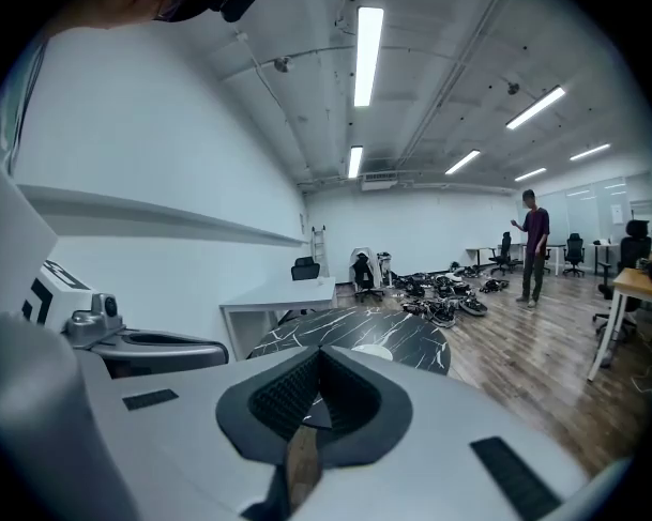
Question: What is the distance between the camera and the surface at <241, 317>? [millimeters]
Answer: roughly 1536 mm

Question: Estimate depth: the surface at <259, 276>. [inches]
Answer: roughly 81.0 in

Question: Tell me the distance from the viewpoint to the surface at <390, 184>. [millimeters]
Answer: roughly 4239 mm

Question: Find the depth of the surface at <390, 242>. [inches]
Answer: roughly 186.1 in

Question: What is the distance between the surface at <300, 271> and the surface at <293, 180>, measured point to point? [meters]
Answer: roughly 2.553 m

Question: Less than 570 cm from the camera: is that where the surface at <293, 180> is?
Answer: yes

